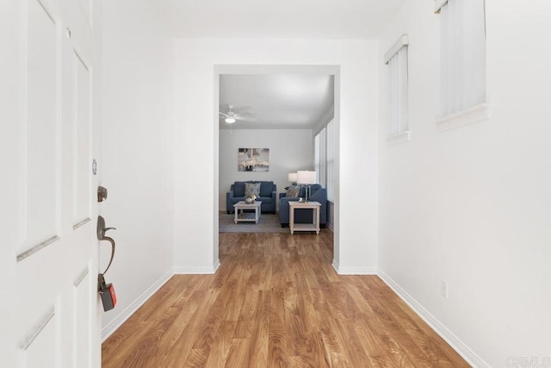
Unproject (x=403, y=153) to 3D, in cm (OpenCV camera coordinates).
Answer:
(115, -27, 249)

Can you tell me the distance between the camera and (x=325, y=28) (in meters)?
2.89

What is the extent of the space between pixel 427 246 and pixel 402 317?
570 millimetres

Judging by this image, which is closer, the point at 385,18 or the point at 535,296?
the point at 535,296

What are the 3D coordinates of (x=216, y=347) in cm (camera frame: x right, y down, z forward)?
(-37, 102, 172)

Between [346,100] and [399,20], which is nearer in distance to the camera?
[399,20]

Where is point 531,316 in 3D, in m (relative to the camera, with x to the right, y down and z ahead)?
(1.15, 0.60, 1.24)

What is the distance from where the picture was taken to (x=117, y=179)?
6.50 feet

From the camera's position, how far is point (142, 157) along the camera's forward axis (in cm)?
237

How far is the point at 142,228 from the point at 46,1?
2.06 metres

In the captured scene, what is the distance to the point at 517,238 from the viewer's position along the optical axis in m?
1.32

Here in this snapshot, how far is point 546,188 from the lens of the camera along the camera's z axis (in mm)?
1191

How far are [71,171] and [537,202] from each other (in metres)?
1.77

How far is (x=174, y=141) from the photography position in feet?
10.2

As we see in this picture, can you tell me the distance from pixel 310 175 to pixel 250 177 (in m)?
3.71

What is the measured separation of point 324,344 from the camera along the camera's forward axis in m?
1.75

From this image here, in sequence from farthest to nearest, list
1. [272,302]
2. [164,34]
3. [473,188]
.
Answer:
[164,34]
[272,302]
[473,188]

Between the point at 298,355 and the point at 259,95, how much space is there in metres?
4.63

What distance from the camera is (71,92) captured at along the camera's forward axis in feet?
2.37

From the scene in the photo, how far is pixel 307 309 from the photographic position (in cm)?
221

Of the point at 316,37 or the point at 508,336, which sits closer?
the point at 508,336

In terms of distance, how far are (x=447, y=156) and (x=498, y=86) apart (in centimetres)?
52

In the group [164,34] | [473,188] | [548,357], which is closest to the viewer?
[548,357]
